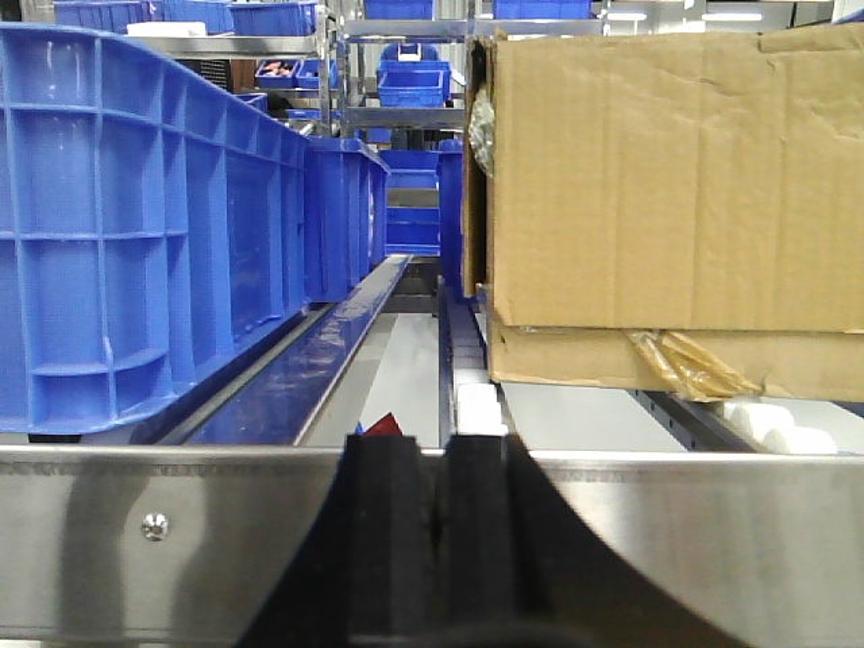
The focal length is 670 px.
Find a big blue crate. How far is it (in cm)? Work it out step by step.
Position in the image: (137, 230)
Opposite edges: (161, 56), (161, 411)
Span in the image = 411 − 56 = 355 px
Physical span ≈ 15.7 cm
Depth = focal length × physical span / span in the image = 670 × 15.7 / 355 = 29.6 cm
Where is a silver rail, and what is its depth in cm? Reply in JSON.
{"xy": [177, 542], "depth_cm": 23.6}
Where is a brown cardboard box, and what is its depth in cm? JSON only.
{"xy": [675, 177], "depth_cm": 35.7}
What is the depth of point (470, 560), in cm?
8.3
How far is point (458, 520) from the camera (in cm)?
9.0
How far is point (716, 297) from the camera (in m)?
0.36
